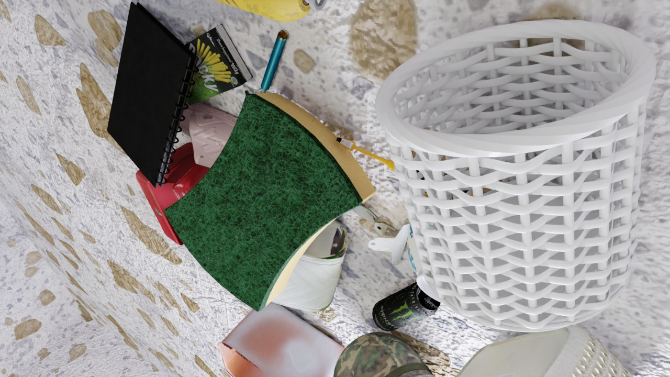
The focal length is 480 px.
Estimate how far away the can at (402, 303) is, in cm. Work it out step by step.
Edge pixels: (376, 325), (431, 297)
True span across the view ≈ 9.6 cm
Span in the image = √((431 − 376)² + (325 − 297)²) = 62 px
Depth = focal length × true span ÷ span in the image = 480 × 9.6 ÷ 62 = 74.3 cm
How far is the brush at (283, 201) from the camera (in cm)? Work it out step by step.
Edge pixels: (327, 128), (199, 264)
True span across the view ≈ 25.4 cm
Span in the image = √((327 − 199)² + (264 − 128)²) = 187 px
Depth = focal length × true span ÷ span in the image = 480 × 25.4 ÷ 187 = 65.2 cm
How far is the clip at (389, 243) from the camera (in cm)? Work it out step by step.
Edge pixels: (368, 246), (410, 227)
True span across the view ≈ 6.7 cm
Span in the image = √((410 − 368)² + (246 − 227)²) = 46 px
Depth = focal length × true span ÷ span in the image = 480 × 6.7 ÷ 46 = 69.9 cm
